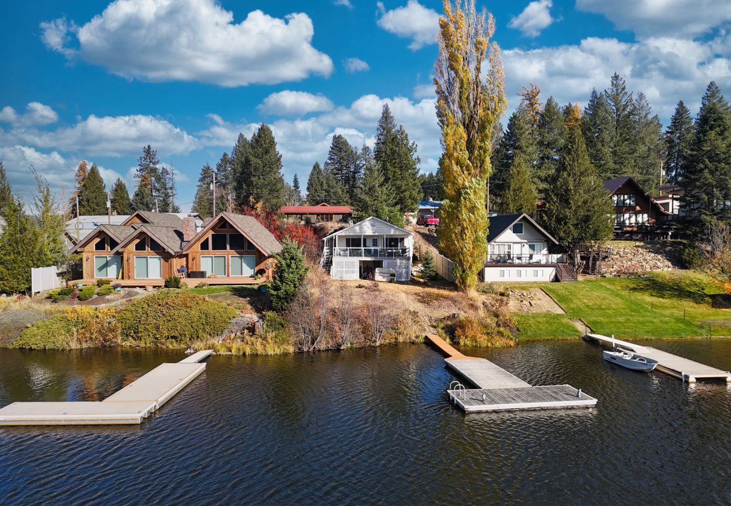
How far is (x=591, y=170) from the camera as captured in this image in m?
51.0

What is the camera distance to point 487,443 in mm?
18391

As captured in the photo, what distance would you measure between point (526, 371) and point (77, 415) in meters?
23.1

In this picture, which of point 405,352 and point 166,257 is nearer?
point 405,352

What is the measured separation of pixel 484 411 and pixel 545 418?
2.65 metres

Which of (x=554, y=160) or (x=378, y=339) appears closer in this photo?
(x=378, y=339)

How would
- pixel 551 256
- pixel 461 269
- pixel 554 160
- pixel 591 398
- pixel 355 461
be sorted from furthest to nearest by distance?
pixel 554 160, pixel 551 256, pixel 461 269, pixel 591 398, pixel 355 461

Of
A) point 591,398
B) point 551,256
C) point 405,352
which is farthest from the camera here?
point 551,256

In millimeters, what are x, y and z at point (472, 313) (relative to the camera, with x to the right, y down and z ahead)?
(8555, 4853, 36938)

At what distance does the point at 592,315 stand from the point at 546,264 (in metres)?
9.13

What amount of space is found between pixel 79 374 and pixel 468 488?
75.5ft

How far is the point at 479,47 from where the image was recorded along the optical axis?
4150 cm

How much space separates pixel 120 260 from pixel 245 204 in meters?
35.7

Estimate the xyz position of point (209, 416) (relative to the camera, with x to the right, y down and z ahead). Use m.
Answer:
(-7.06, 7.39, 20.81)

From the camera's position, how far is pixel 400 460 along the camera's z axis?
17.0m

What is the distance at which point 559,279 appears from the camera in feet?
154

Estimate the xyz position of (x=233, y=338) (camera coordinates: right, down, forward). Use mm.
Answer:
(-9291, 6017, 32281)

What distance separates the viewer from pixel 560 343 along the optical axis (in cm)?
3409

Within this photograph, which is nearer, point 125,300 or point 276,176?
point 125,300

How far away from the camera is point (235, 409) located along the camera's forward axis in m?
21.7

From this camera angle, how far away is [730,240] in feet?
154

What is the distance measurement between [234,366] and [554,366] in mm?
19697

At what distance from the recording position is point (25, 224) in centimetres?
4106
